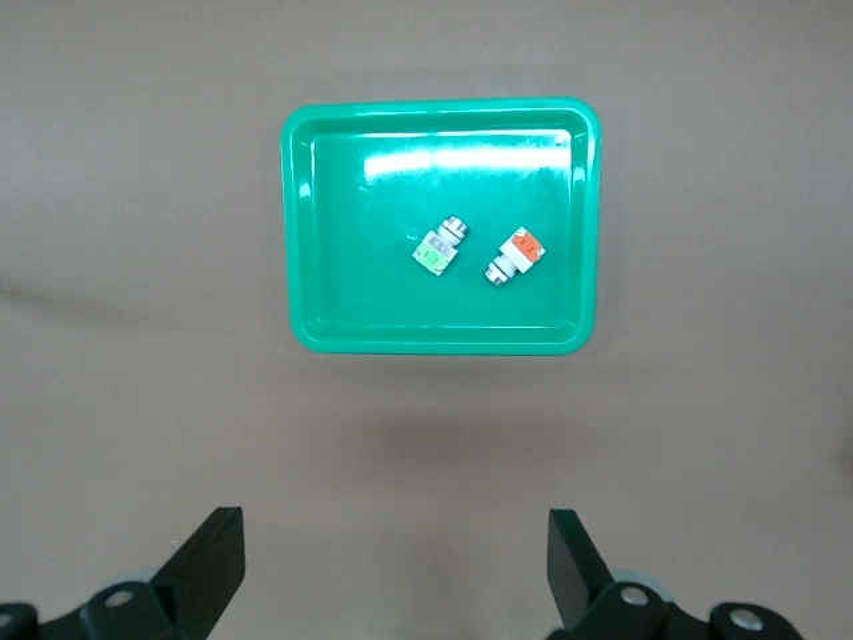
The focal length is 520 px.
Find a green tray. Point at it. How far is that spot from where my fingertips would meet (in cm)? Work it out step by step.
Where the fingertips would meet: pixel (398, 521), depth ≈ 16.4 cm
Green tray: pixel (375, 174), depth ≈ 56.5 cm
Ahead = object depth - fingertip depth = 56.5 - 16.4 = 40.1 cm
Right of the fingertips ≈ -5.0 cm
Down from the fingertips ≈ -22.9 cm
Total distance = √(ahead² + right² + down²) = √(40.1² + (-5.0)² + (-22.9)²) = 46.4 cm
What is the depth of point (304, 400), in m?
0.618
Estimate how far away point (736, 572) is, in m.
0.606
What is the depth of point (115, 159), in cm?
58.8
